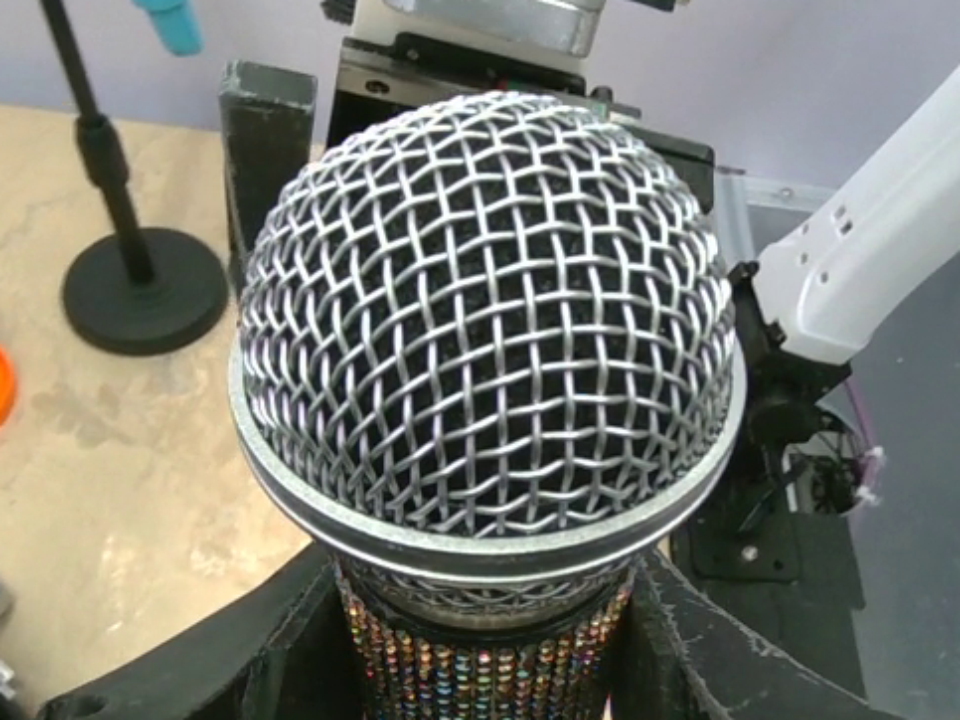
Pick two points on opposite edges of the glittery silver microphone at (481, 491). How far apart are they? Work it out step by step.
Actual span ≈ 4.2 cm
Endpoints: (333, 546), (742, 395)
Apparent span = sqrt((742 - 333)^2 + (546 - 395)^2) = 436 px
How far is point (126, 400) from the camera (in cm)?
55.4
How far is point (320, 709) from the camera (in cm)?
7.3
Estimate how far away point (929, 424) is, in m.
0.640
